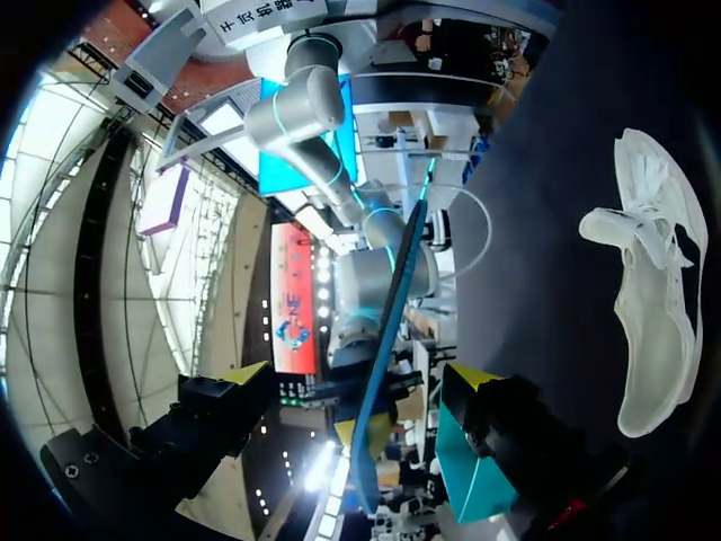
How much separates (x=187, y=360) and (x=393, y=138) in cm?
633.1

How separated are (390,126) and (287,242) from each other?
470.3cm

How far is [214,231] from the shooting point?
16.301 ft

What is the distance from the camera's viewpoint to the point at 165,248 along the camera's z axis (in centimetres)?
380.8

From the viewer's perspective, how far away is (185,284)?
443.0cm

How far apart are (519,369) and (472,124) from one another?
1.97 m

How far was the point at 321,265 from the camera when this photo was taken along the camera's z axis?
681.0cm

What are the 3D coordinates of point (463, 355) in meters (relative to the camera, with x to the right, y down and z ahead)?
(0.416, 0.313, 0.841)

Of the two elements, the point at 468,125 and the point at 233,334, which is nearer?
the point at 468,125

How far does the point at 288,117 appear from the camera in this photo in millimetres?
325

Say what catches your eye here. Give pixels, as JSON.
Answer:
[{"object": "shoe", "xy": [655, 293]}, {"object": "insole", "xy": [389, 339]}]

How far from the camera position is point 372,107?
5.161 feet

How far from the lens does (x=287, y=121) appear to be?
33.0 centimetres

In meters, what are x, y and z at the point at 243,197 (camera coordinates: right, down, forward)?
(-3.098, -2.125, 5.690)

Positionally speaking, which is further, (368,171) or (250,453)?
(250,453)

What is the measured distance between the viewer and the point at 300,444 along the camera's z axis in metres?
5.67

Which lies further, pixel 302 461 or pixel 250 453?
pixel 302 461

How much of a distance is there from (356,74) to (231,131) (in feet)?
3.92
